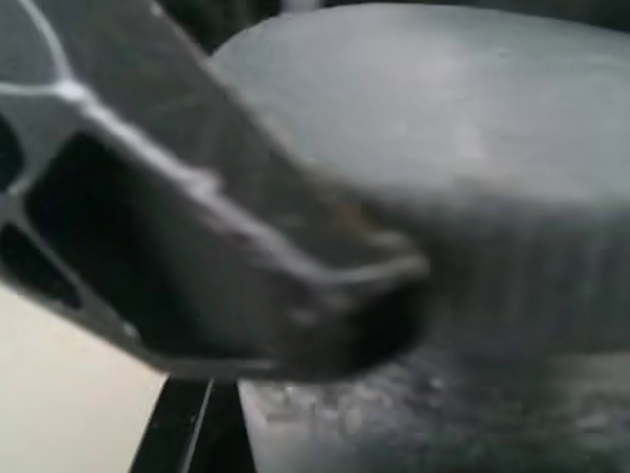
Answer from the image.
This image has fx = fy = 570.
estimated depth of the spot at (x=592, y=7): 0.067 meters.
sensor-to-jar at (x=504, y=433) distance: 0.054 meters.
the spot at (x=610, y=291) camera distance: 0.045 meters.
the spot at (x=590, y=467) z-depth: 0.054 meters.
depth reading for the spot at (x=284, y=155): 0.047 meters.
